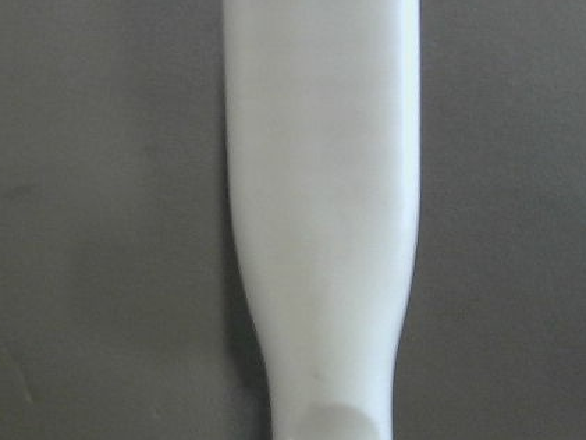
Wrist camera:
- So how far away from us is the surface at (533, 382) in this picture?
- Roughly 0.225 metres.
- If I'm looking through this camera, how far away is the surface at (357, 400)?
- Roughly 0.136 metres.
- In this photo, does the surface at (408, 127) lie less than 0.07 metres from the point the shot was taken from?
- Nope.
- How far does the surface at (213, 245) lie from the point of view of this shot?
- Roughly 0.224 metres.
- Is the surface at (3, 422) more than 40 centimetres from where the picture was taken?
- Nope.
